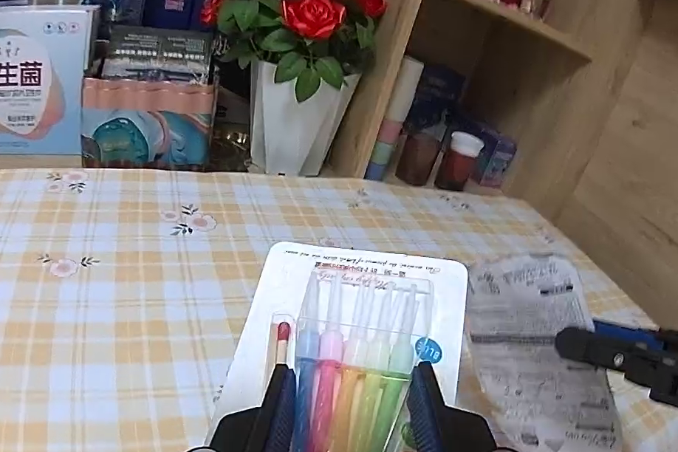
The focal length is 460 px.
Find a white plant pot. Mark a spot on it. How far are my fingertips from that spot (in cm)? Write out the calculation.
Where the fingertips would meet: pixel (349, 376), depth ≈ 13.1 cm
White plant pot: pixel (293, 134), depth ≈ 68.5 cm
Forward = object depth - fingertip depth = 68.5 - 13.1 = 55.4 cm
Right of the fingertips ≈ -8.7 cm
Down from the fingertips ≈ -22.5 cm
Distance = √(forward² + right² + down²) = √(55.4² + (-8.7)² + (-22.5)²) = 60.4 cm
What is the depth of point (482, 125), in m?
0.997
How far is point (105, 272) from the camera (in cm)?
40.8
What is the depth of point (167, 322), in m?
0.384
